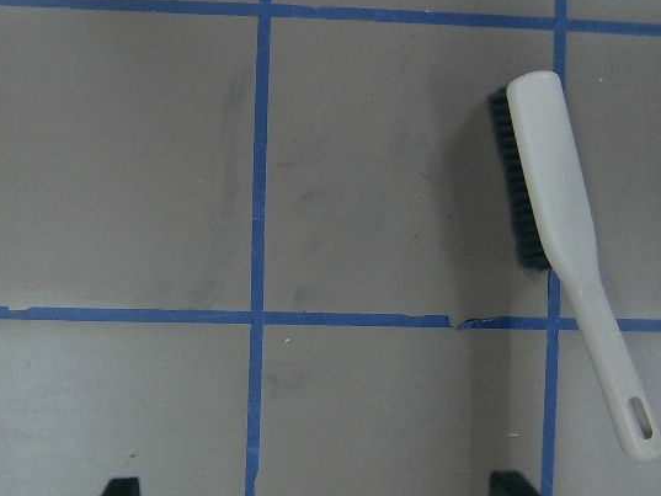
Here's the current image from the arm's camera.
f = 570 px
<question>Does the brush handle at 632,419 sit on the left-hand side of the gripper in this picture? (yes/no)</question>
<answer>no</answer>
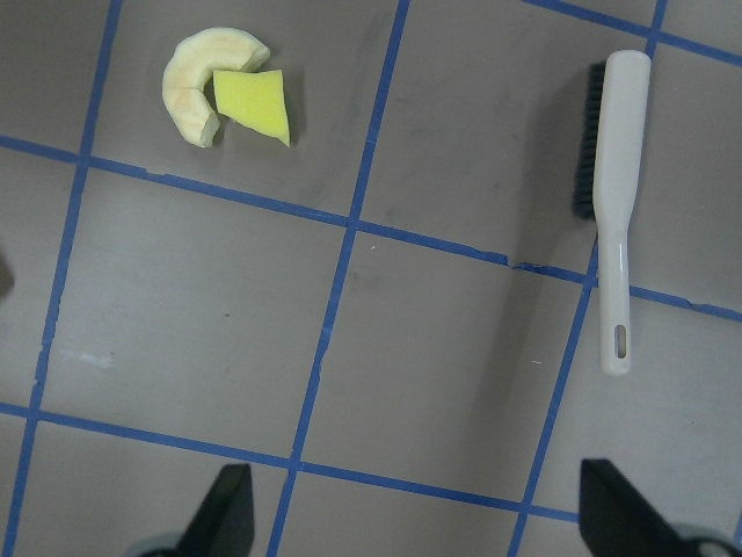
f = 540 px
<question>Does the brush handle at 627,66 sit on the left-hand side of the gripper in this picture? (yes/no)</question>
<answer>no</answer>
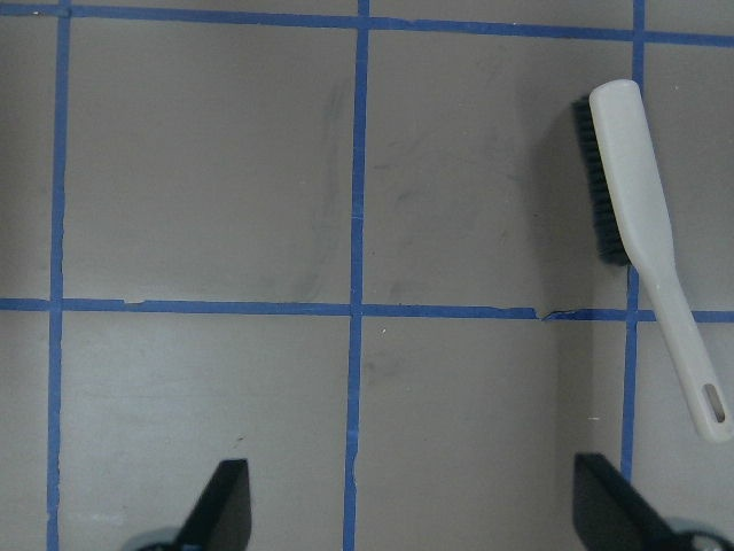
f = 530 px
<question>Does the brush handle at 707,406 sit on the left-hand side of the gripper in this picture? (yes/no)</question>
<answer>no</answer>
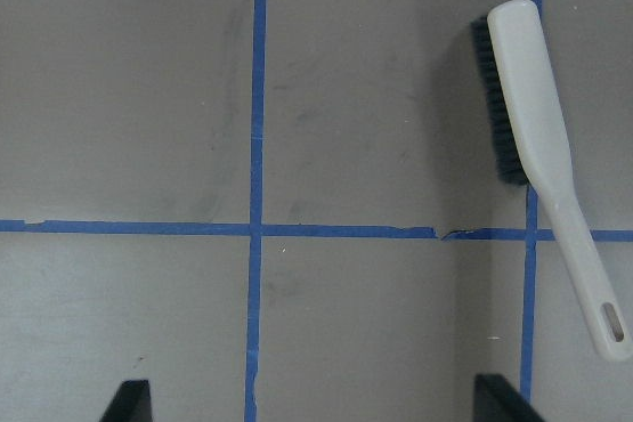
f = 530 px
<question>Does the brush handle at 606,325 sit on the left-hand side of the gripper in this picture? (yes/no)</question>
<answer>no</answer>
